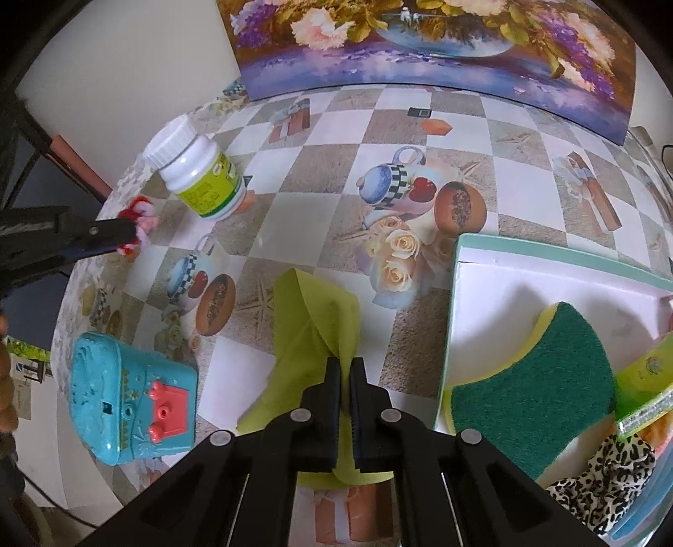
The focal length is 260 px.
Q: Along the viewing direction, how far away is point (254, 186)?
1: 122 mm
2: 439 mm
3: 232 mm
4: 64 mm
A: 3
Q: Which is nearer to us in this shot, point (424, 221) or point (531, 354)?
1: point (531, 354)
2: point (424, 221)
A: 1
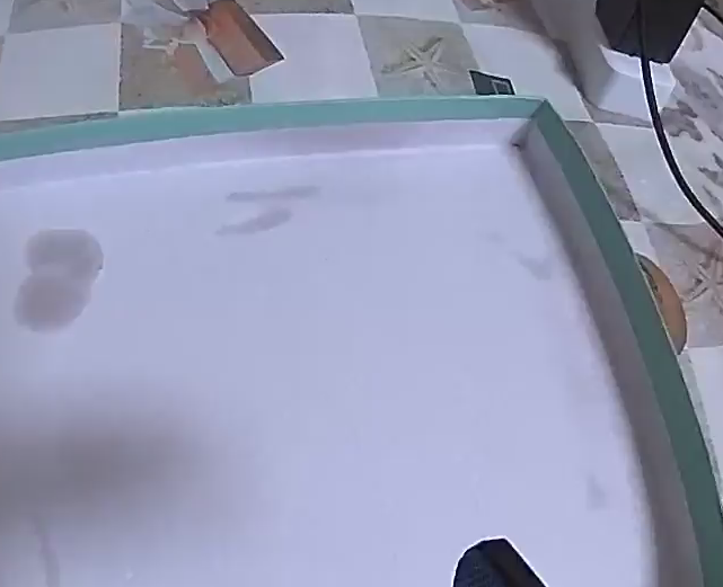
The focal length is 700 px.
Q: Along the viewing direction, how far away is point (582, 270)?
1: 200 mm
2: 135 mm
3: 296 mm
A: 3
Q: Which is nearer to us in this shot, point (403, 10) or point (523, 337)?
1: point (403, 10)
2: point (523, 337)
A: 2
